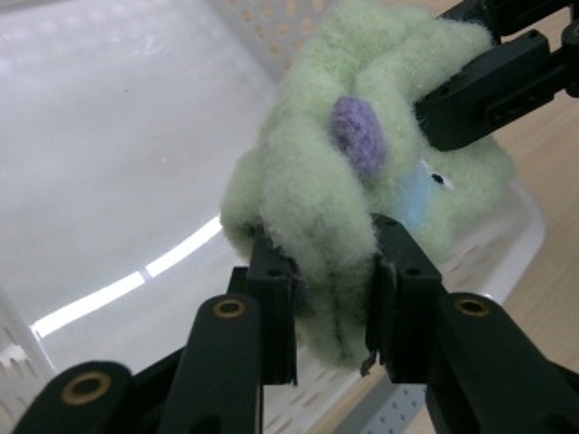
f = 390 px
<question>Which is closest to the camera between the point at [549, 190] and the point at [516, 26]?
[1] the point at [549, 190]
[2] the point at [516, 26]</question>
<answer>2</answer>
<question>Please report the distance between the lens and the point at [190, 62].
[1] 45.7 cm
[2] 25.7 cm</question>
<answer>2</answer>
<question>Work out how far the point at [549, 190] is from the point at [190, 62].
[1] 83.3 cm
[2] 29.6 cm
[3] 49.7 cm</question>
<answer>2</answer>
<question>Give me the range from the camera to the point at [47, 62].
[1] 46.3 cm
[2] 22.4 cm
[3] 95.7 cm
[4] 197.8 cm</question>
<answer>2</answer>
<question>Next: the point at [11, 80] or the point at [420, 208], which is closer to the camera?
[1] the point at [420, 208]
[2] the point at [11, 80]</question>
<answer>1</answer>
